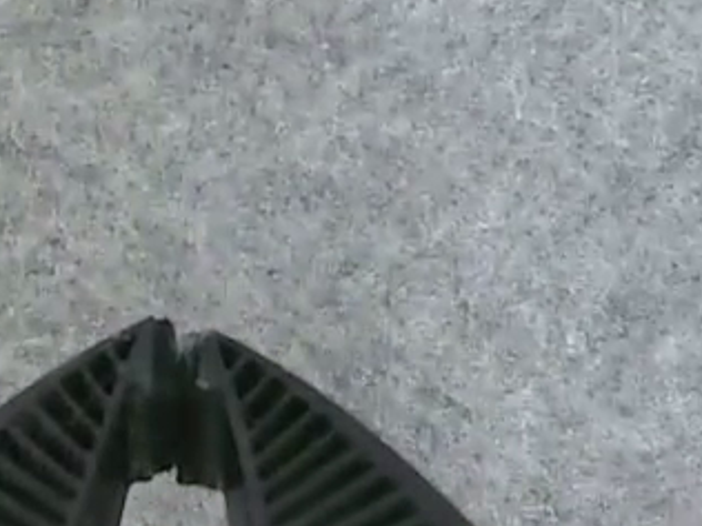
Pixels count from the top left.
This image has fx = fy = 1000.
**Question:** Estimate the camera's range to pixel (132,9).
**Answer:** Looks like 229 millimetres.

**Question:** the depth at pixel (696,191)?
**Answer:** Around 229 millimetres.

**Question:** Can you tell how far pixel (32,76) is from the camera?
**Answer:** The depth is 229 millimetres.

